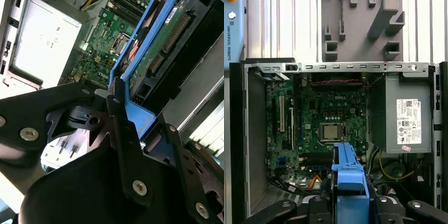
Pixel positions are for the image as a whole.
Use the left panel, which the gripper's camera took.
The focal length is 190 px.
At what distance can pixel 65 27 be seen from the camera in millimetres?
276

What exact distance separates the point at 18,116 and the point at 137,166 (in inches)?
2.02

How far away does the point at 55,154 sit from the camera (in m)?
0.627

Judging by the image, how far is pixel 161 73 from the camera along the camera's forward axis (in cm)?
13.4

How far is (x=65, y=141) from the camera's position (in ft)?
1.913

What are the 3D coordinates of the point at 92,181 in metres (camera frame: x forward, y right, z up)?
(0.068, -0.007, -0.026)

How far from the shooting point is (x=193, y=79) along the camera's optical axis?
0.415 metres

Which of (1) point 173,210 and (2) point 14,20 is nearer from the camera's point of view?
(1) point 173,210

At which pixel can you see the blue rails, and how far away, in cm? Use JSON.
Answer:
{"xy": [134, 117], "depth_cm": 13.6}

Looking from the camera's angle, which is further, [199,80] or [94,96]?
[199,80]

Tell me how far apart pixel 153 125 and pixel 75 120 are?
6.2 cm

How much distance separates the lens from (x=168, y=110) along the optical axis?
0.449 metres

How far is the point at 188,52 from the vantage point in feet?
0.406

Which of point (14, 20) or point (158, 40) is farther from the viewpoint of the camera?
point (14, 20)

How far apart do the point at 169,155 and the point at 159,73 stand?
0.203 feet

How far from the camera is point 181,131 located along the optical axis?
342 millimetres

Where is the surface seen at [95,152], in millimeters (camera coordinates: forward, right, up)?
(81, -7, -18)

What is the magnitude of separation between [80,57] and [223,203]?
411 mm
